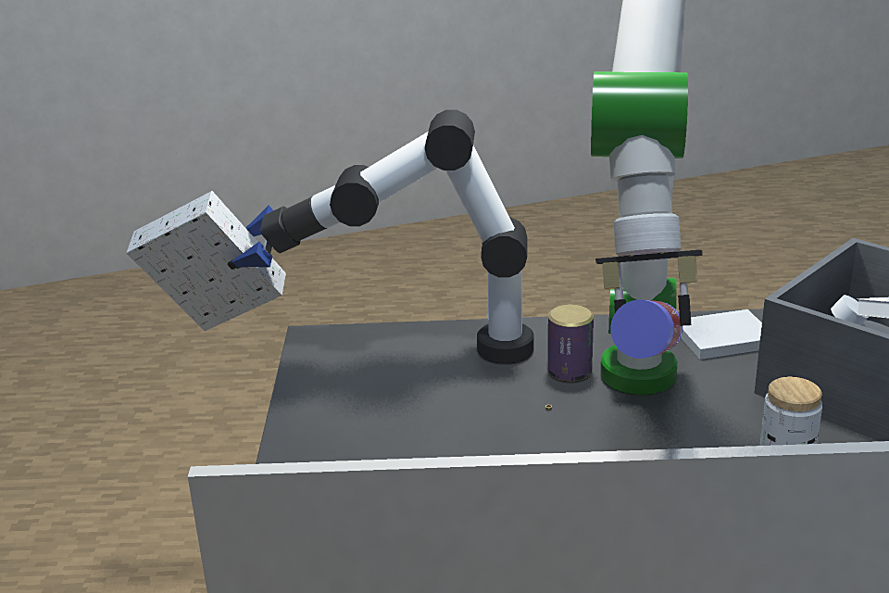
Question: Along the viewing direction, how far away is the bottle located at (645, 328)? Use m. Reply in plain English.
Answer: About 1.12 m from the camera.

Question: Find the depth of the box located at (202, 259). Use m. Reply in plain English.
Answer: I'd say 1.84 m.

Question: In this image, is the cap located at (848, 310) over 1.2 m away from the camera? (Y/N)
Answer: Y.

Question: Quick one: depth of the surface at (364, 41)? Use m. Reply in plain English.
Answer: It's roughly 3.92 m from the lens.

Question: How far is the surface at (501, 541) from where the picture was taken? Use m. Reply in plain English.
Answer: Somewhere near 1.30 m.

